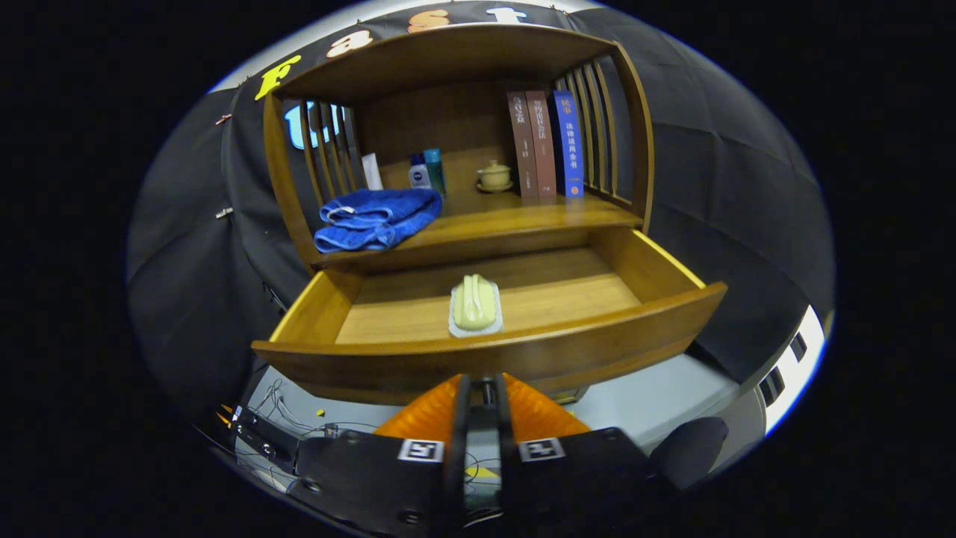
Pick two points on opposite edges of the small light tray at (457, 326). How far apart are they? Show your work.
Real span ≈ 6.7 cm
Opposite edges: (450, 308), (499, 301)
Span in the image = √((499 - 450)² + (308 - 301)²) = 49 px
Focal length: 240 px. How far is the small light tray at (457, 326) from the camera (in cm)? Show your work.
Depth = focal length × real span / span in the image = 240 × 6.7 / 49 = 32.8 cm
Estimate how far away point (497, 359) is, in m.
0.17
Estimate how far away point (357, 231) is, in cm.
32.2
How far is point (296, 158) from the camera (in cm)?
67.1
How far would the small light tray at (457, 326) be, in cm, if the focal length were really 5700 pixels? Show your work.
Depth = focal length × real span / span in the image = 5700 × 6.7 / 49 = 779.4 cm
